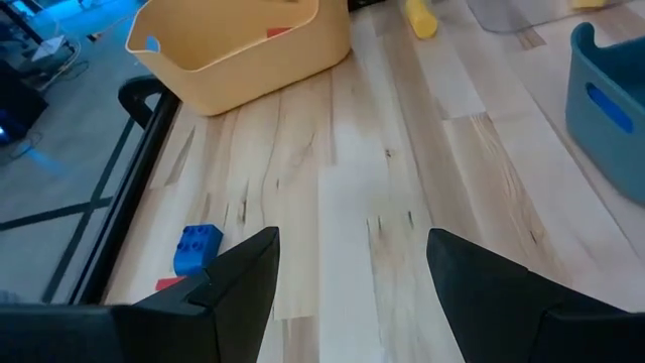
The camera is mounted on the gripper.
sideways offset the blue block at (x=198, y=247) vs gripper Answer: Left 12.6cm.
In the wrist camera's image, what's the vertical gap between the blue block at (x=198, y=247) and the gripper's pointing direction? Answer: Down 9.9cm.
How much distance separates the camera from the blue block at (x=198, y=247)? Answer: 29.5cm.
